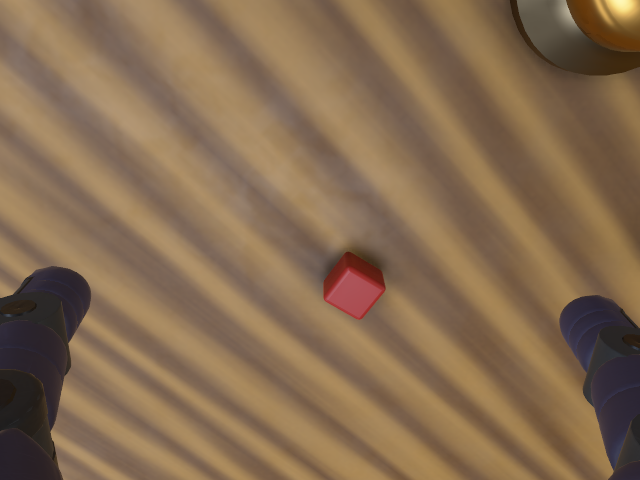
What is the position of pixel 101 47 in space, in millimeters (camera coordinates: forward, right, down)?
(317, -143, -126)

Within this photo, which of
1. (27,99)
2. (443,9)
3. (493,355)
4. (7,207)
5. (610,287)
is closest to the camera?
(443,9)

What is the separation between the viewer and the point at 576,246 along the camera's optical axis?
37.4 centimetres

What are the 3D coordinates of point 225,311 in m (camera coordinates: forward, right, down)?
(0.402, -0.079, 0.059)

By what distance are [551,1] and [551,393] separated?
32.5 cm

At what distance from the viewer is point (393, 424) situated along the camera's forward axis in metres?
0.45

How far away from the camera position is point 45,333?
4.08 inches

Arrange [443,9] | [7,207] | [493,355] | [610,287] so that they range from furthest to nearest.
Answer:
[493,355]
[610,287]
[7,207]
[443,9]

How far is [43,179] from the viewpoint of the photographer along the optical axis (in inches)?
13.98

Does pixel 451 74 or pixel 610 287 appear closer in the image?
pixel 451 74

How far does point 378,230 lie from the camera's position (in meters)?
0.37

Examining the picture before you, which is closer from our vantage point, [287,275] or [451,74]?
[451,74]

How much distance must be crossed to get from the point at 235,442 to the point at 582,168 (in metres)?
0.38

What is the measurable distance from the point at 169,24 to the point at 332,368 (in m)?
0.30

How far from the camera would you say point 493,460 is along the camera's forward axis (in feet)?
1.55

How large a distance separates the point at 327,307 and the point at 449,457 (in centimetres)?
20.9

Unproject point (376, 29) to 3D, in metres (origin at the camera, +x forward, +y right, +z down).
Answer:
(0.310, 0.036, -0.135)

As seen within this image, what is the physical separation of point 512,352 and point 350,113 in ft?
0.82

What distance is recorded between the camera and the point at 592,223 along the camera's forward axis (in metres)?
0.36

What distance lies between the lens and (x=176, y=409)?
1.469 ft

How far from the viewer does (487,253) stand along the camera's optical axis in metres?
0.38

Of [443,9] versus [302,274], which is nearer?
[443,9]

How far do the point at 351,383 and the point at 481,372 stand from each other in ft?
0.38
